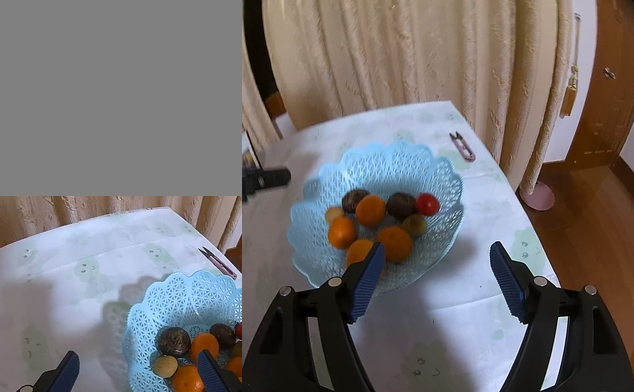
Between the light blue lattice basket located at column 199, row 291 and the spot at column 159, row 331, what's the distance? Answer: The 3D distance between the light blue lattice basket located at column 199, row 291 and the spot at column 159, row 331 comes to 84 mm.
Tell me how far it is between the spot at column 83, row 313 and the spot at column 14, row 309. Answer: The distance of the spot at column 83, row 313 from the spot at column 14, row 309 is about 125 mm.
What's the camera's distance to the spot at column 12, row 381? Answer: The spot at column 12, row 381 is at a depth of 201 mm.
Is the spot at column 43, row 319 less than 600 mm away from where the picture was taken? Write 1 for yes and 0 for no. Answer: 1
